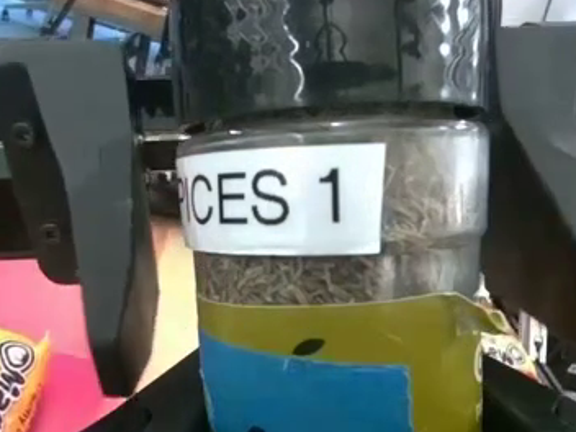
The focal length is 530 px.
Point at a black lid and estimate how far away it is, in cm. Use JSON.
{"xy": [303, 35], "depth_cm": 6.1}
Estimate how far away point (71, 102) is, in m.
0.10
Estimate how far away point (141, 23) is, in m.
1.62
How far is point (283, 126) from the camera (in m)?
0.06
